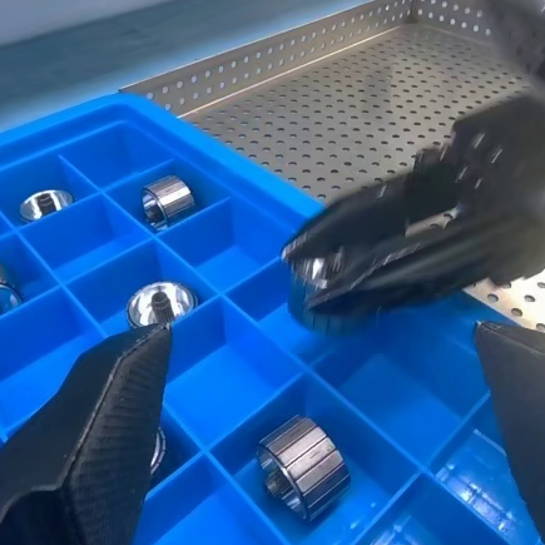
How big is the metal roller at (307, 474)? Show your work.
True size ≈ 3.2 cm
Endpoints: (271, 433), (331, 502)
Size in pixels = sqrt((331 - 271)^2 + (502 - 433)^2) = 91 px
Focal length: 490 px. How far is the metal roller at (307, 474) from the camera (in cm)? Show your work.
Distance = focal length * true size / size in pixels = 490 * 3.2 / 91 = 17.2 cm
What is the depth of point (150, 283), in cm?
25.9
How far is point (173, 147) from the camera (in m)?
0.30
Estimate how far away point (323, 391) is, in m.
0.19
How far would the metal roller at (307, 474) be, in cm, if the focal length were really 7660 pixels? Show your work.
Distance = focal length * true size / size in pixels = 7660 * 3.2 / 91 = 269.4 cm
